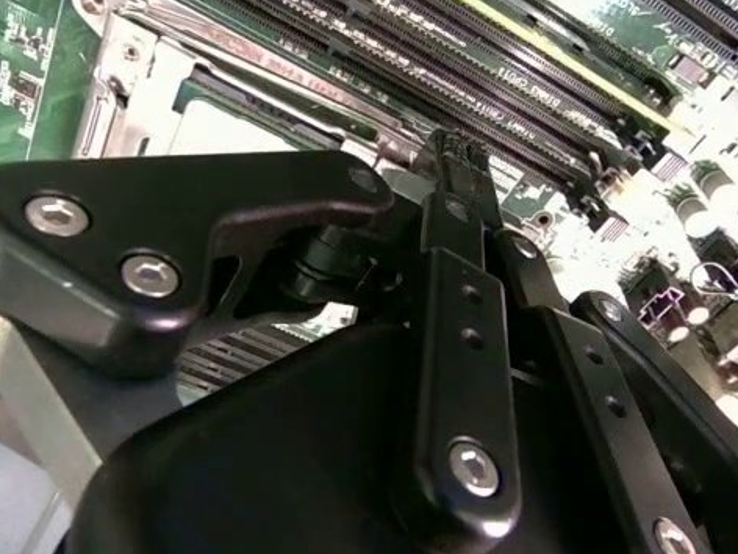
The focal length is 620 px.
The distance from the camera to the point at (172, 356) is 7.7 centimetres.
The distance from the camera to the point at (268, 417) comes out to 7.0 centimetres.
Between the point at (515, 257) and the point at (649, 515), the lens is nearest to the point at (649, 515).
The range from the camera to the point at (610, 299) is 13.0 centimetres.
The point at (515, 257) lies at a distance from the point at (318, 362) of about 5.9 centimetres.
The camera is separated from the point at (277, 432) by 6.9 centimetres.
